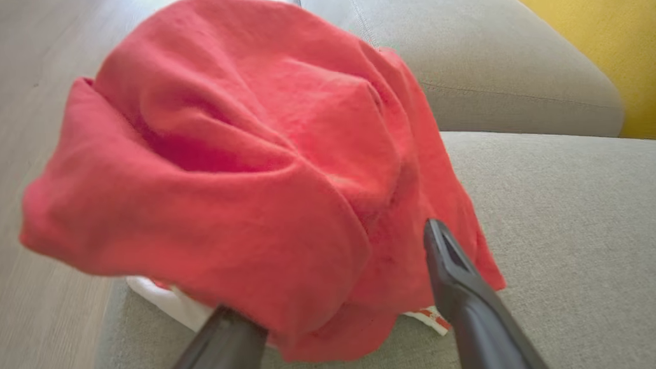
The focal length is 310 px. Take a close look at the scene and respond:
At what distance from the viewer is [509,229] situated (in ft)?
0.827

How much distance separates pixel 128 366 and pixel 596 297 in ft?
1.038

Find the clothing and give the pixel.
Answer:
(231, 160)

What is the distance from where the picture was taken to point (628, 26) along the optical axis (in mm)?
563

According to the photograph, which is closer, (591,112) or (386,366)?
(386,366)

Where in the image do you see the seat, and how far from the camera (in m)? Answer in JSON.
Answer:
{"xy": [620, 255], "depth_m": 0.248}

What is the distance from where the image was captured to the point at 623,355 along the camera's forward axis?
18.9 centimetres

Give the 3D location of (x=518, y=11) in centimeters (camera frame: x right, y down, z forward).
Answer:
(46.8, -42.7, 72.5)

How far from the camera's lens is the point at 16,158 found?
71.1 centimetres

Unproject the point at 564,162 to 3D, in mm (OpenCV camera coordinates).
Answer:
(266, -24, 331)

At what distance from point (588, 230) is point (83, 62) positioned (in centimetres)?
125.5

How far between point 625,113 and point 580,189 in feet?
1.433

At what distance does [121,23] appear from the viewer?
1159mm

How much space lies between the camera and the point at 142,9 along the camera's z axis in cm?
124.7

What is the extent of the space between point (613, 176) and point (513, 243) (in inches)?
8.04

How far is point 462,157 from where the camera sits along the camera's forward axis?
0.313 m

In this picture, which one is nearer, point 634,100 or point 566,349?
point 566,349

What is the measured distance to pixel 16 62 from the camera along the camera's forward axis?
3.071ft

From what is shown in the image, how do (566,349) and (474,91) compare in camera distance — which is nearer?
(566,349)
